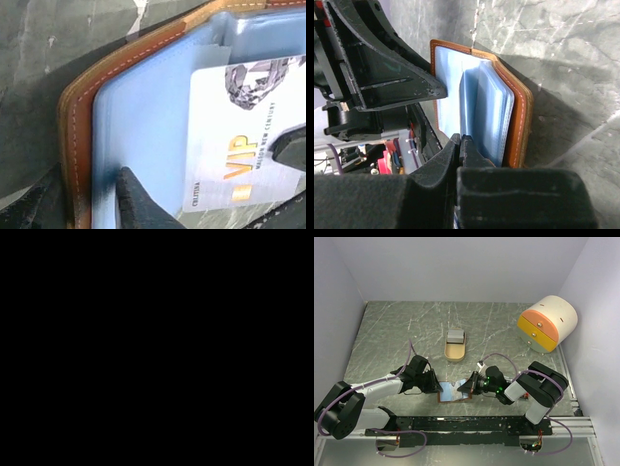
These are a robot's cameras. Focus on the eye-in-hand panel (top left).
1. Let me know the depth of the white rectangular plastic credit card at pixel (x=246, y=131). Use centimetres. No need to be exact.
Looks like 17 centimetres.
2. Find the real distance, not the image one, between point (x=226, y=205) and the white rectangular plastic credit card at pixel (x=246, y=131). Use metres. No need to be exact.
Approximately 0.04 metres.
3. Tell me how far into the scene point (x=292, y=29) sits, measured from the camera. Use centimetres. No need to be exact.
I'd say 17 centimetres.
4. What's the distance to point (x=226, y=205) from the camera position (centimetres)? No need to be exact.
Point (x=226, y=205) sits about 20 centimetres away.
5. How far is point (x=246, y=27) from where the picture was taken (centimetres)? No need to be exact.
Roughly 16 centimetres.
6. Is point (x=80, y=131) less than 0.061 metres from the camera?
No
